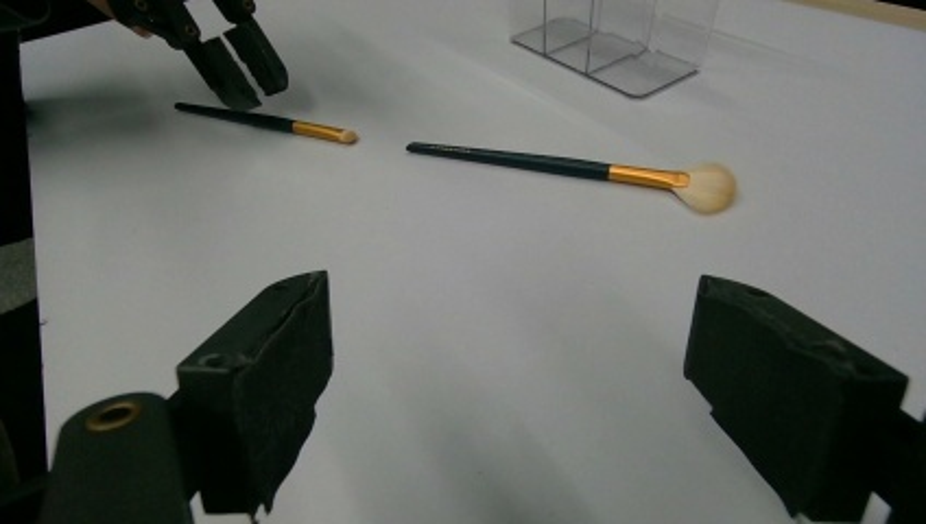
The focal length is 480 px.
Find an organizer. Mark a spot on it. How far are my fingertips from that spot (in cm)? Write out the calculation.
Where the fingertips would meet: at (500, 289), depth: about 11.2 cm
Organizer: at (632, 42), depth: about 28.8 cm
Forward = object depth - fingertip depth = 28.8 - 11.2 = 17.6 cm
Right of the fingertips: about 9.5 cm
Down from the fingertips: about -14.0 cm
Straight-line distance = sqrt(forward^2 + right^2 + down^2) = sqrt(17.6^2 + 9.5^2 + (-14.0)^2) = 24.4 cm
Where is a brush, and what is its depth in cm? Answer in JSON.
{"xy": [702, 184], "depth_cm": 21.3}
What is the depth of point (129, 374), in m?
0.184
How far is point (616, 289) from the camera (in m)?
0.185
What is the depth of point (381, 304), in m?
0.194
